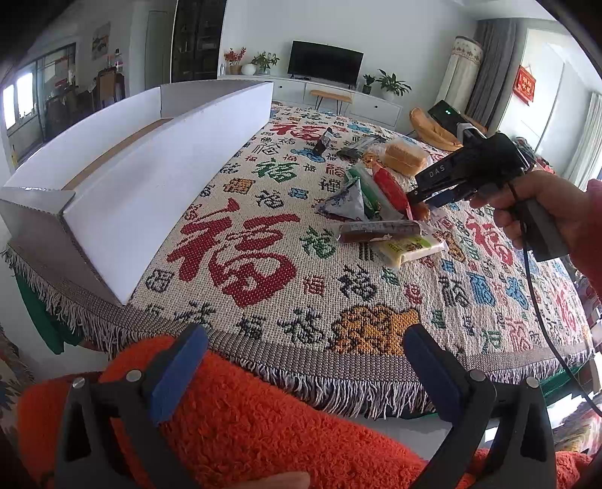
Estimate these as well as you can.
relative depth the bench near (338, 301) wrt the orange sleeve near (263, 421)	97 millimeters
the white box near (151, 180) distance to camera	149 millimeters
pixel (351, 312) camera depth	182 millimeters
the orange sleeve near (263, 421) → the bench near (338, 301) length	116 millimeters
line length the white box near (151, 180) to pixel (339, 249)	184 millimeters
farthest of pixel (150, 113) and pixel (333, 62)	pixel (333, 62)
